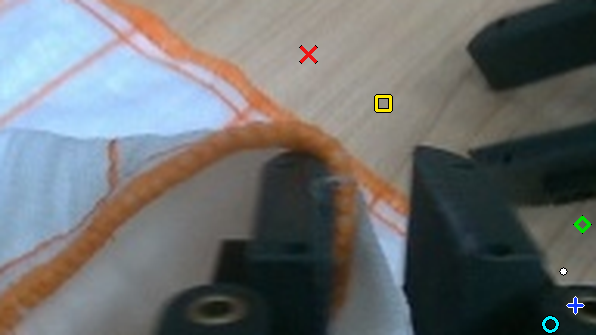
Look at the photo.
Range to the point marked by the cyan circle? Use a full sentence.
The point marked by the cyan circle appears at a camera distance of 6.9 cm.
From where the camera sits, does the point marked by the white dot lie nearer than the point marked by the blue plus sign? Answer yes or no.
No
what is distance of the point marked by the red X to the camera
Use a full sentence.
The point marked by the red X appears at a camera distance of 21.4 cm.
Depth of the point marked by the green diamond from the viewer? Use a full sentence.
The depth at the point marked by the green diamond is 19.3 cm.
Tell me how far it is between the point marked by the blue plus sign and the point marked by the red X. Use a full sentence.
From the point marked by the blue plus sign to the point marked by the red X it is 15.3 cm.
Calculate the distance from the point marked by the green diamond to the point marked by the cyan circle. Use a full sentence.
The real-world distance between the point marked by the green diamond and the point marked by the cyan circle is approximately 13.6 cm.
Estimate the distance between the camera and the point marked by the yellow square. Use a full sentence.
The point marked by the yellow square sits 20.7 cm from the camera.
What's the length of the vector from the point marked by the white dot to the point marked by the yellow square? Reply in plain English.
Straight-line distance, the point marked by the white dot to the point marked by the yellow square: 7.1 cm.
